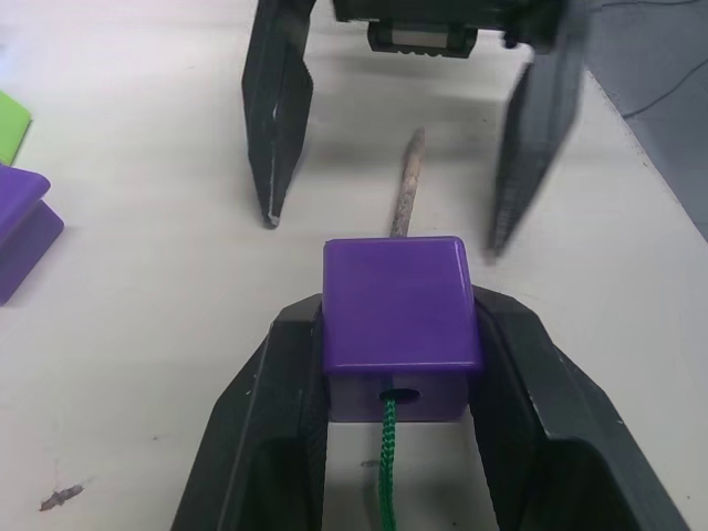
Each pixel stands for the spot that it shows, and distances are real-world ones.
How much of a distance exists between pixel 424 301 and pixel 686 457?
0.218 feet

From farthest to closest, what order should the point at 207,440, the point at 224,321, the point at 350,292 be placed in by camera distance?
1. the point at 224,321
2. the point at 350,292
3. the point at 207,440

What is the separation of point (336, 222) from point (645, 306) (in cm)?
8.6

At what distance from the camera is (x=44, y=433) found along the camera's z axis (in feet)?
0.30

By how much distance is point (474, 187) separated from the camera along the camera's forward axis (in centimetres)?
13.8

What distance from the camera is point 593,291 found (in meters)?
0.11

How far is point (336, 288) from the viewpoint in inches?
3.25

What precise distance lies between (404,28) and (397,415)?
11.8cm

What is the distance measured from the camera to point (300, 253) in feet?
0.40

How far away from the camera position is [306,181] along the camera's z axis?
0.455 feet

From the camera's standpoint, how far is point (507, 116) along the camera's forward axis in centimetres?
11.9

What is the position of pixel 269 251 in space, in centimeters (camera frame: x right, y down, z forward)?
(-2.3, -0.3, 12.1)

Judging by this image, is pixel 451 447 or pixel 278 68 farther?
pixel 278 68

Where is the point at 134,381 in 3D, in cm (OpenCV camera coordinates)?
(-5.0, 2.7, 9.8)

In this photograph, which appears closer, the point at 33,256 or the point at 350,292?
the point at 350,292

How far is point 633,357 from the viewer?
10.3 cm

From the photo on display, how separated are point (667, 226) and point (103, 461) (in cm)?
16.1

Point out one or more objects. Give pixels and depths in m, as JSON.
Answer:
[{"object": "small purple plastic cube", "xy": [398, 314], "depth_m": 0.079}]
